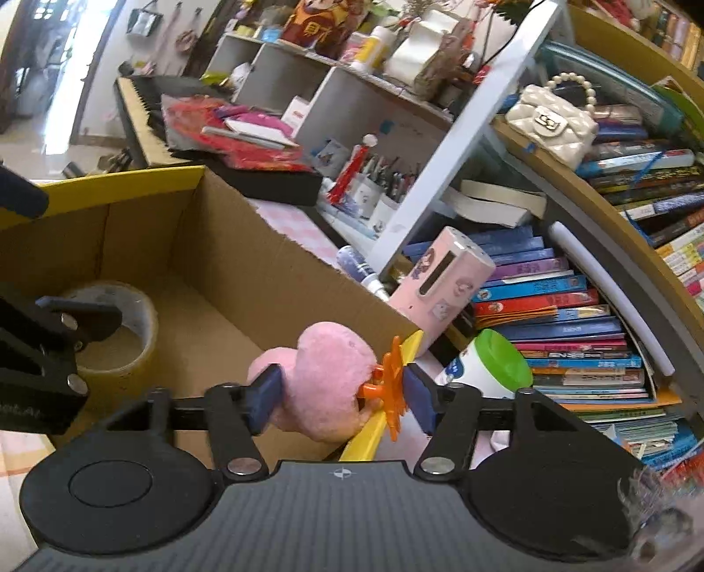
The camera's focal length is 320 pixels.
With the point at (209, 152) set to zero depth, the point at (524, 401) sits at -16.6 inches.
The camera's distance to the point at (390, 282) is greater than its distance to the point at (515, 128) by 6.3 inches.
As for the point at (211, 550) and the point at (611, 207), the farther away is the point at (611, 207).
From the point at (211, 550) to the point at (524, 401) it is 3.3 inches.
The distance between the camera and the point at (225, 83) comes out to 40.9 inches.
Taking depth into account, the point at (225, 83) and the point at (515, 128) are 44.3 inches apart.
